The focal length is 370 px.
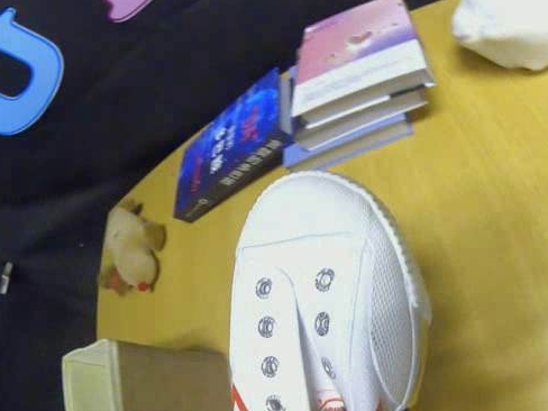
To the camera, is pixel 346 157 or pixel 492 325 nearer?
pixel 492 325

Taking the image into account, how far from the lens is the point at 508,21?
284 millimetres

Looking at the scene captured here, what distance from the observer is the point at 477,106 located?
35.4 centimetres

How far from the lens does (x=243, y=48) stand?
691 millimetres

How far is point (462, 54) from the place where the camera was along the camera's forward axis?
410mm

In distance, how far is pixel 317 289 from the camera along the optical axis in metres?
0.136

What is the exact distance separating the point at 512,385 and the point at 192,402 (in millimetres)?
330

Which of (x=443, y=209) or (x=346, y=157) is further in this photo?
(x=346, y=157)

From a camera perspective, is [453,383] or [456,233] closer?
[453,383]

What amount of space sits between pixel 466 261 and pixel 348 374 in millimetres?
222

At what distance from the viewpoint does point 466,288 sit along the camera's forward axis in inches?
10.78

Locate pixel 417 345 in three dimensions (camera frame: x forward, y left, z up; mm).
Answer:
(119, -52, -59)

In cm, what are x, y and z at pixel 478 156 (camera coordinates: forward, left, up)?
(32.5, -19.7, 6.4)

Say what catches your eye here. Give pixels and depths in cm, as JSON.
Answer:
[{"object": "small plush toy", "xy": [133, 248], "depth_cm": 65.0}, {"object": "white shoe", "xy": [326, 302], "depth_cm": 13.1}, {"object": "dark blue book", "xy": [230, 147], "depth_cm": 54.6}]

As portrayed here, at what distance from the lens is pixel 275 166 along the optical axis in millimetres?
540

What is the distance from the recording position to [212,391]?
38.1 cm

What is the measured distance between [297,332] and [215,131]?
1.797 ft

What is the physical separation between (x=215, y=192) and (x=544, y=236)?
0.453m
